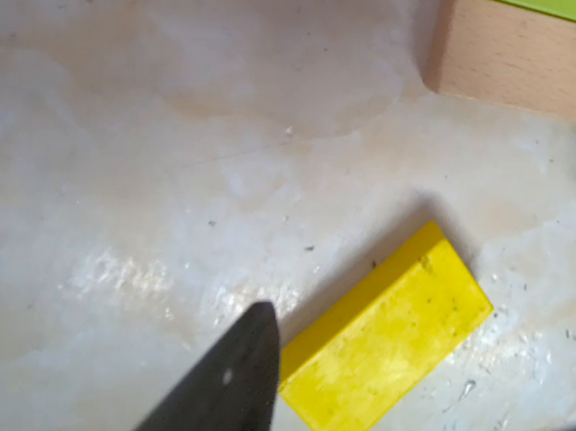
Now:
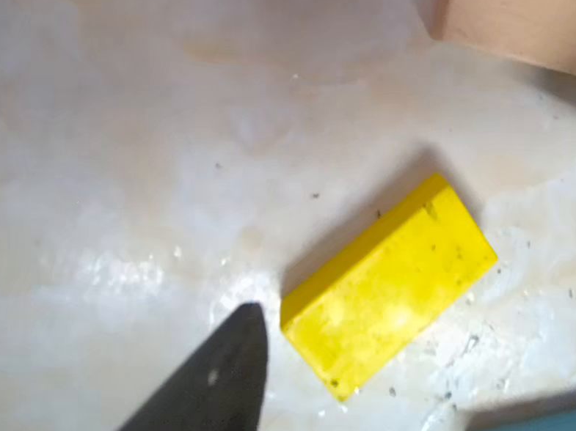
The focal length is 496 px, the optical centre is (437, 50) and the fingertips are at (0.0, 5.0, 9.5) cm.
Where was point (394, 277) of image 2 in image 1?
[389, 331]
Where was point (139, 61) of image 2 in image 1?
[130, 121]
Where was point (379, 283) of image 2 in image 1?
[375, 338]
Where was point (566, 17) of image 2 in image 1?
[562, 66]
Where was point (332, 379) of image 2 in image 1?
out of view
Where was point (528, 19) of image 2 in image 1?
[523, 69]
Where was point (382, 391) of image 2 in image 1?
out of view
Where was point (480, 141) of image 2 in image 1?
[476, 187]
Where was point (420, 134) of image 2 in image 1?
[415, 182]
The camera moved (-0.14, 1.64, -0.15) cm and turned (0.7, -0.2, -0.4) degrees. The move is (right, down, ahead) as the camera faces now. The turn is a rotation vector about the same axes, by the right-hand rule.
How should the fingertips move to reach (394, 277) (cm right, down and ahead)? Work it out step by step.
Match in image 1: (389, 331)
Lens distortion: small
With the camera's turn undone = (389, 331) rotated by (-0.7, 0.2, 0.4) degrees = (388, 339)
Parallax in y = 339 - 277 = 62 px
Pixels from centre = 339 - 50 = 289 px
Depth = (focal length × move down - pixels from centre × move ahead) / parallax = (496 × 1.64 - 289 × (-0.15)) / 62 = (813.44 - (-43.35)) / 62 = 856.79 / 62 = 13.8 cm
Right of the camera ≈ -1.2 cm
Down from the camera ≈ 5.9 cm
From the fingertips = (right, down, depth) - fingertips = (-1.2, 5.9, 13.8) - (0.0, 5.0, 9.5) = (-1.2, 0.9, 4.3) cm
Between the fingers? no
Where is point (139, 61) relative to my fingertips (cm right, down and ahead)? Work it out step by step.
Match in image 1: (130, 121)
Lens distortion: small
With the camera's turn undone = (130, 121) rotated by (-0.7, 0.2, 0.4) degrees = (131, 125)
Parallax in y = 125 - 61 = 64 px
Pixels from centre = 125 - 50 = 75 px
Depth = (focal length × move down - pixels from centre × move ahead) / parallax = (496 × 1.64 - 75 × (-0.15)) / 64 = (813.44 - (-11.25)) / 64 = 824.69 / 64 = 12.9 cm
Right of the camera = (x - centre x) × depth / focal length = (139 - 437) × 12.9 / 496 = -7.8 cm
Down from the camera = (y - centre y) × depth / focal length = (61 - 50) × 12.9 / 496 = 0.3 cm
From the fingertips = (right, down, depth) - fingertips = (-7.8, 0.3, 12.9) - (0.0, 5.0, 9.5) = (-7.8, -4.7, 3.4) cm
Between the fingers? no
